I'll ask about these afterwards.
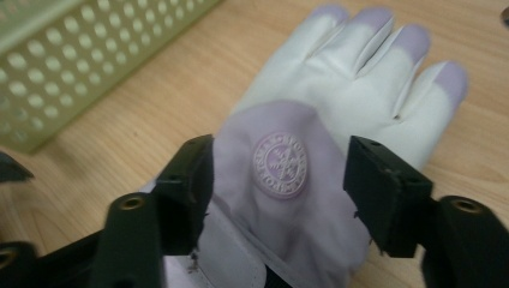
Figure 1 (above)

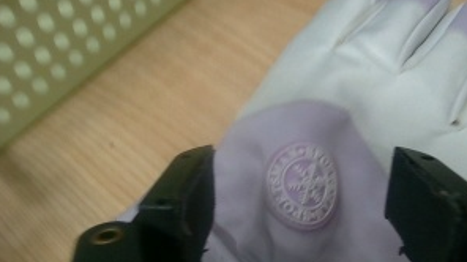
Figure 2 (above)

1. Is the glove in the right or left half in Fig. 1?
right
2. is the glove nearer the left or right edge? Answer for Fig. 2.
right
